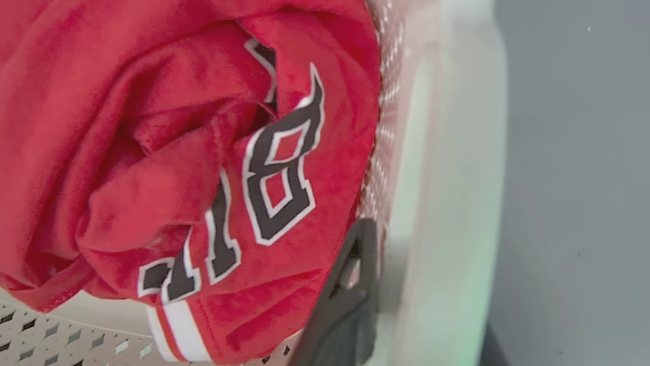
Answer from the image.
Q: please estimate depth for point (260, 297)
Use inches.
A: around 7.2 in
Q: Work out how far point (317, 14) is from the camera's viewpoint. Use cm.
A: around 17.0 cm
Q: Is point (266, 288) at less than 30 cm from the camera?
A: yes
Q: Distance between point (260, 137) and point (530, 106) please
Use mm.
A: around 224 mm
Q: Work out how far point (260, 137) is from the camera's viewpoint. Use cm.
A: around 15.9 cm
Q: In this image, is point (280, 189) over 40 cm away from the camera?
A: no
